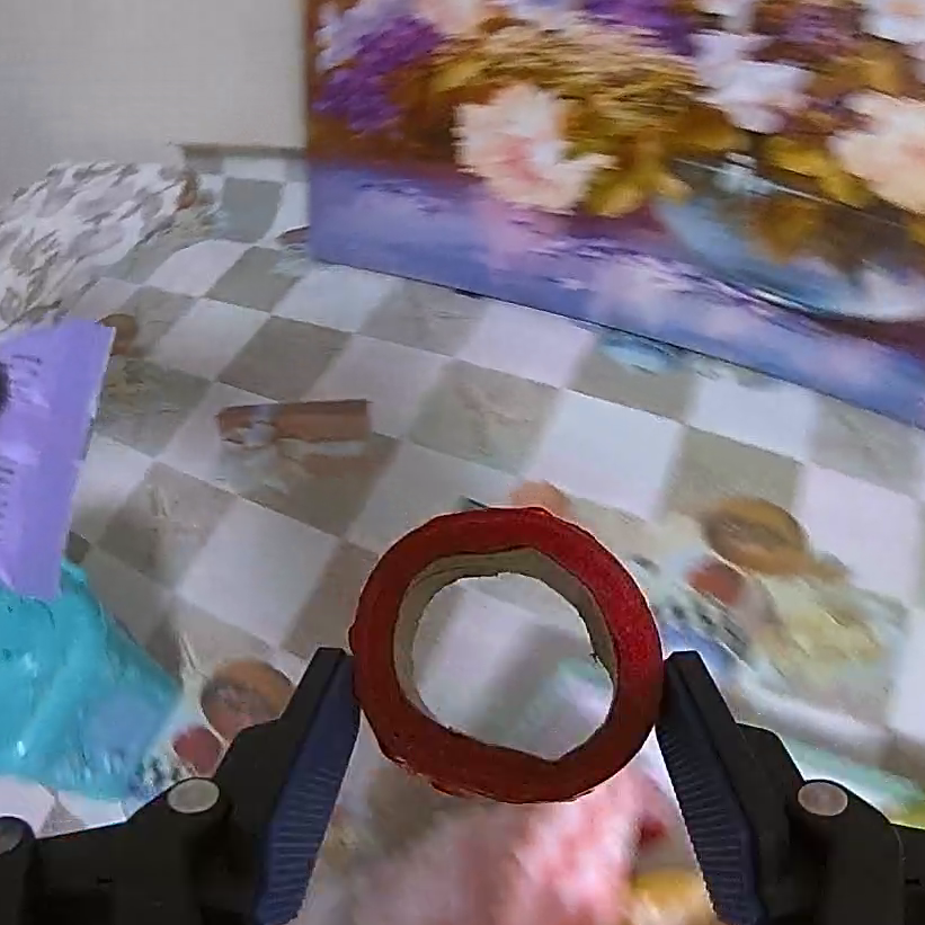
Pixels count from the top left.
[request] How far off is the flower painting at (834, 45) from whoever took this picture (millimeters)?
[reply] 249 mm
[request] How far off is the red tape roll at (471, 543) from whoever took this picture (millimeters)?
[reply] 127 mm
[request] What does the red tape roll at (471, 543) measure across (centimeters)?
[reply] 5.4 cm
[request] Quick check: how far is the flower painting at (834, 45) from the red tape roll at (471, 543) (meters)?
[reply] 0.295 m
